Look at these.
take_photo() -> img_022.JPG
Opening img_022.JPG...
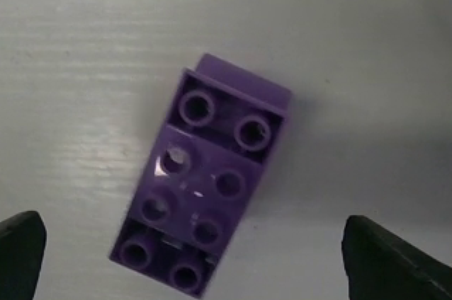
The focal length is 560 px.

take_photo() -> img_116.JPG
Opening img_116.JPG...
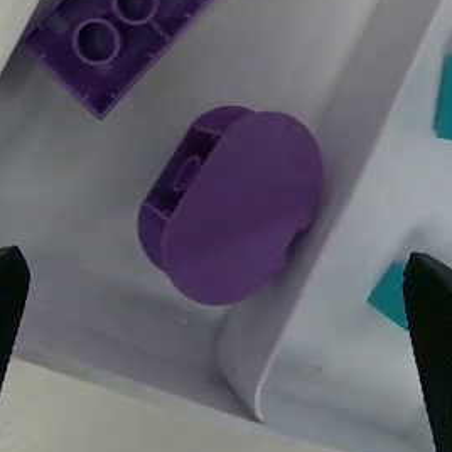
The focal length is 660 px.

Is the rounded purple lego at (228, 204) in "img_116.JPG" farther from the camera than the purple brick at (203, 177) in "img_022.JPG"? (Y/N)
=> Y.
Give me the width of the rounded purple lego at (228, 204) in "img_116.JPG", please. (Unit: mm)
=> 46 millimetres.
